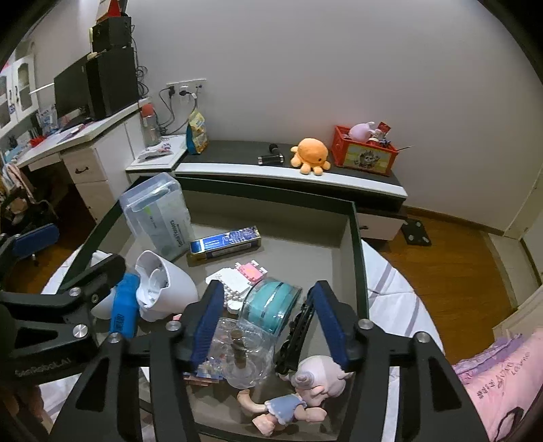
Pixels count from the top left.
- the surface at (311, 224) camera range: 24.5 cm
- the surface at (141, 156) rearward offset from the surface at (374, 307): 72.1 cm
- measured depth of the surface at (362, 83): 82.4 cm
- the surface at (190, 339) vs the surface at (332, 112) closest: the surface at (190, 339)
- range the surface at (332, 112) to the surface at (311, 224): 103.5 cm
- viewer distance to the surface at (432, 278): 100.8 cm
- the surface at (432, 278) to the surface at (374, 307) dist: 126.7 cm
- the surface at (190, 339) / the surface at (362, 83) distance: 125.4 cm
